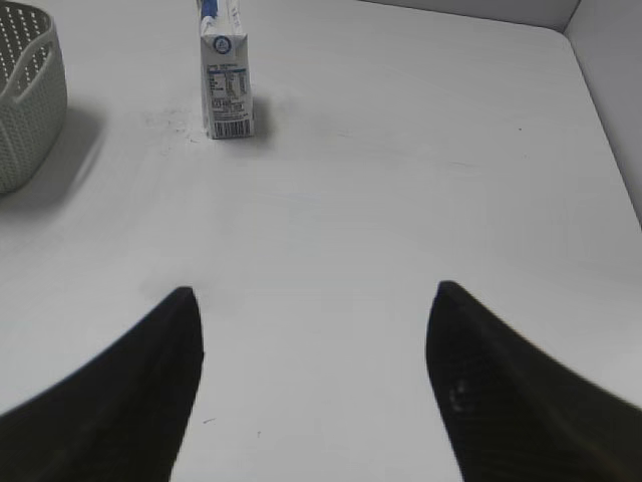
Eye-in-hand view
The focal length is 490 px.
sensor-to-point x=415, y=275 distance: 37 cm.
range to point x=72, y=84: 49 cm.
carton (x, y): x=226, y=84
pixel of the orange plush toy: Not in this picture.
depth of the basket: 35 cm.
